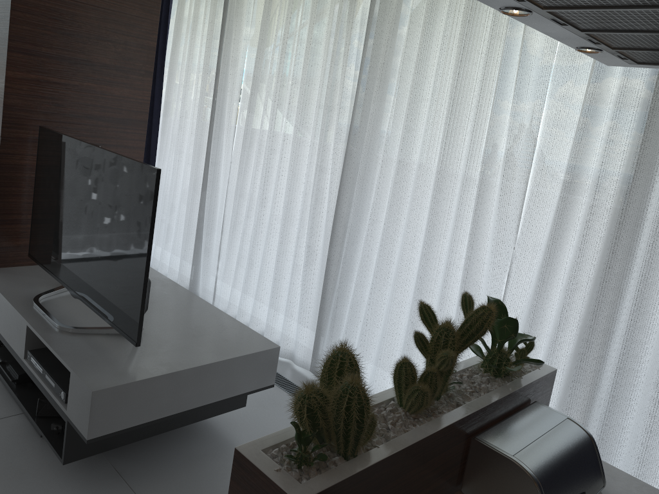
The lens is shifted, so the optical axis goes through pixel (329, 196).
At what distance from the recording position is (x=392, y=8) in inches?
117

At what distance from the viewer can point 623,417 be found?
2.24m

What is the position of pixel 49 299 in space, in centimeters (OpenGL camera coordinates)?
(-135, -50, -273)

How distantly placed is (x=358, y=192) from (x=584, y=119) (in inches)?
48.9

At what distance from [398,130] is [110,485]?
2.09m

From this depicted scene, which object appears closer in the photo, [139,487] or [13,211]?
[139,487]

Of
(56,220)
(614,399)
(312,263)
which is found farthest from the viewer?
(312,263)

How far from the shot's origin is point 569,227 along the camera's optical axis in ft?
7.78

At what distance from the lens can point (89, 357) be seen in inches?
88.0

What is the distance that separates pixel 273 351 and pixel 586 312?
1.36m

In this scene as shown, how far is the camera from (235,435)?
9.01ft

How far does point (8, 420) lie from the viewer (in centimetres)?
258

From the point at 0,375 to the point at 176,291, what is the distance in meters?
0.90

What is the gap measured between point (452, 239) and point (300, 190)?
1.17m

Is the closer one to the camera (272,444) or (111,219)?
(272,444)

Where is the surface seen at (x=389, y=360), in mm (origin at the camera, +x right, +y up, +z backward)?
(317, -876, -3030)

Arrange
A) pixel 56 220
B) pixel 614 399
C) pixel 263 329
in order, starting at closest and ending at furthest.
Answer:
pixel 614 399 → pixel 56 220 → pixel 263 329

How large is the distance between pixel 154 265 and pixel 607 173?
3.67 meters

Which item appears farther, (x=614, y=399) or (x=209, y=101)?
(x=209, y=101)

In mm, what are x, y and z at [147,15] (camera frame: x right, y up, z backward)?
(-1062, 1051, -3307)

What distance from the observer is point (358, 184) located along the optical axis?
3104 mm

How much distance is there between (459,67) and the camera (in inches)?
106

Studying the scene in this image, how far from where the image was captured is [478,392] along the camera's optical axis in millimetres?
1496
